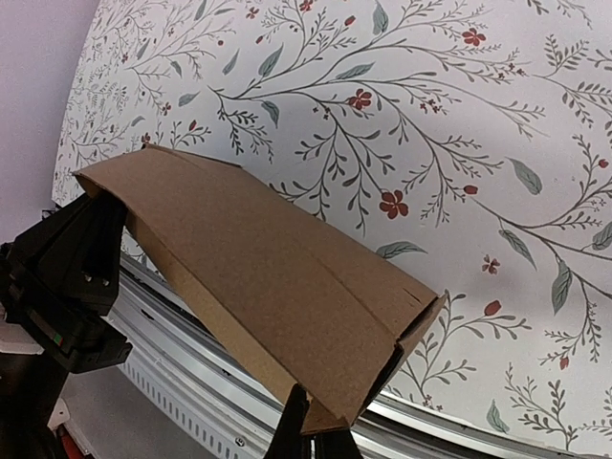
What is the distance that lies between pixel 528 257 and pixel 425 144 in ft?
0.299

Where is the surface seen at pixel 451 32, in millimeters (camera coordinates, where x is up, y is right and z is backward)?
(126, 94, -171)

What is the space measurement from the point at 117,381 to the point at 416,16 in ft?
1.765

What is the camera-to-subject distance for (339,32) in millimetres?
210

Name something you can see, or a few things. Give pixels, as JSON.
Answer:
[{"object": "paper box", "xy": [277, 277]}]

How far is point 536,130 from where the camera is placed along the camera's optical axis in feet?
0.493

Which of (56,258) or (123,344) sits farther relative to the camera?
(123,344)

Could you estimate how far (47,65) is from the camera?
1.467ft

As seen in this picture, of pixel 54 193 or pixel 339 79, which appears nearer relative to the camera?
pixel 339 79

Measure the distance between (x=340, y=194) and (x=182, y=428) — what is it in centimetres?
31.5

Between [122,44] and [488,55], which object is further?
[122,44]

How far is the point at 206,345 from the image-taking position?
0.919 feet

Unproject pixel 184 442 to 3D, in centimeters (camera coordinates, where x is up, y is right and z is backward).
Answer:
(-25.1, -14.4, -30.5)

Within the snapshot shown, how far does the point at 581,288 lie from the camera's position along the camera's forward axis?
0.138m

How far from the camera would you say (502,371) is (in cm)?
16.0

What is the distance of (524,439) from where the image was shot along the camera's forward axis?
0.488 feet

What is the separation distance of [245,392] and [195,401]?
76mm

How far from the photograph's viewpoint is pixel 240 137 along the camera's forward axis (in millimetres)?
255
